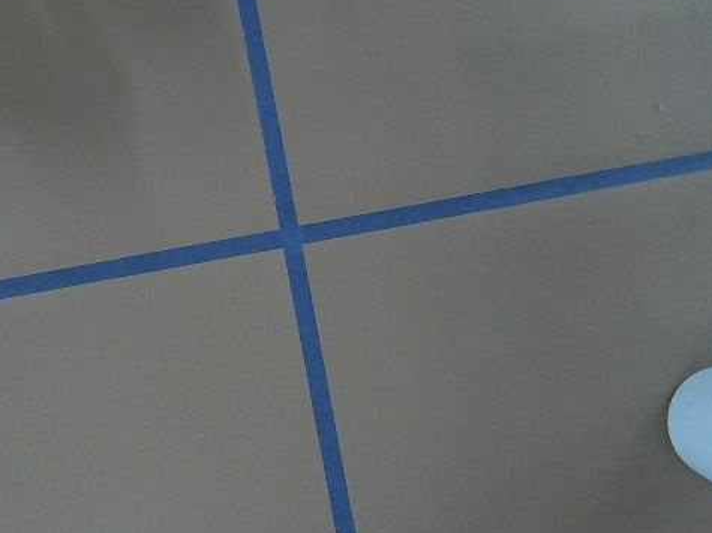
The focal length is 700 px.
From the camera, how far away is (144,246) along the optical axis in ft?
1.168

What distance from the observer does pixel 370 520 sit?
0.353 metres

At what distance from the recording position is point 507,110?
37.6cm

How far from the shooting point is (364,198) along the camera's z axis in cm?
36.7

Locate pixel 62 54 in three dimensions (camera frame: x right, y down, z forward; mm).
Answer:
(-153, -111, 361)

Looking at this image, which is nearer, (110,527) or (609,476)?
(110,527)

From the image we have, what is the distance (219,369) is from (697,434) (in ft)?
0.773

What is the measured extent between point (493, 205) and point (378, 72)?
0.093 meters

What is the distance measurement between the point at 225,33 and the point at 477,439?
0.250m

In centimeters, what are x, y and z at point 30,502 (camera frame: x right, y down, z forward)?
(-16.4, 11.9, 34.1)

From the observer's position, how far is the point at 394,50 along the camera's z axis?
1.229 feet

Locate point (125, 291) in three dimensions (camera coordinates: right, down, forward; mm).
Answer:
(-119, 13, 353)

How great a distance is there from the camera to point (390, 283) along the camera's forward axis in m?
0.364

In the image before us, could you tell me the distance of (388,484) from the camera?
1.167 ft

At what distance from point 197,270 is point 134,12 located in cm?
14.0

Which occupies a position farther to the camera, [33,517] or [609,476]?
[609,476]

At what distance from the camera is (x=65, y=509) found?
34.2 cm

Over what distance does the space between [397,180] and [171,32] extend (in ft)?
0.466

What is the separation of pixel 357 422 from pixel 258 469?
5.6 cm

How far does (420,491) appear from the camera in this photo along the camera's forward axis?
35.7 centimetres
